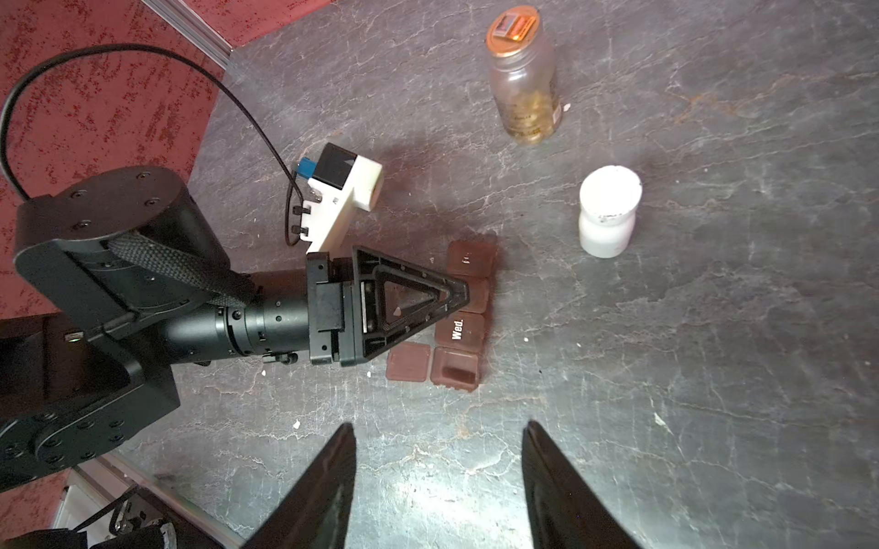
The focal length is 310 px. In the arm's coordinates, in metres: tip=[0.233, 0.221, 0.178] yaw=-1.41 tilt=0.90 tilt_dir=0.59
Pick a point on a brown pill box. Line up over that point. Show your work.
Brown pill box: at (456, 364)
Going straight down, the gripper lands at: (535, 404)
Offset right in the image ≈ -0.054 m
Offset up in the image ≈ 0.027 m
Image right, in the arm's axes = (cos(yaw), sin(yaw)) = (cos(-1.41), sin(-1.41)) = (0.160, -0.987)
Image up, in the arm's axes = (-sin(yaw), cos(yaw)) = (0.987, 0.160)
Move = offset right * image right + offset up * image up = -0.054 * (0.160, -0.987) + 0.027 * (0.987, 0.160) = (0.018, 0.058) m
Goal = tip + move = (0.233, 0.221) + (0.018, 0.058) = (0.251, 0.279) m
Length of the move = sqrt(0.018^2 + 0.058^2) = 0.061 m
Already lined up (within 0.02 m)? 0.061 >= 0.02, so no
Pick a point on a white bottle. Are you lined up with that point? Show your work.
White bottle: at (611, 185)
Going straight down, the gripper lands at: (535, 404)
Offset right in the image ≈ 0.070 m
Offset up in the image ≈ 0.116 m
Image right, in the arm's axes = (cos(yaw), sin(yaw)) = (cos(-1.41), sin(-1.41)) = (0.160, -0.987)
Image up, in the arm's axes = (-sin(yaw), cos(yaw)) = (0.987, 0.160)
Move = offset right * image right + offset up * image up = 0.070 * (0.160, -0.987) + 0.116 * (0.987, 0.160) = (0.126, -0.051) m
Goal = tip + move = (0.233, 0.221) + (0.126, -0.051) = (0.359, 0.170) m
Length of the move = sqrt(0.126^2 + (-0.051)^2) = 0.136 m
Lined up (within 0.02 m)? 0.136 >= 0.02, so no
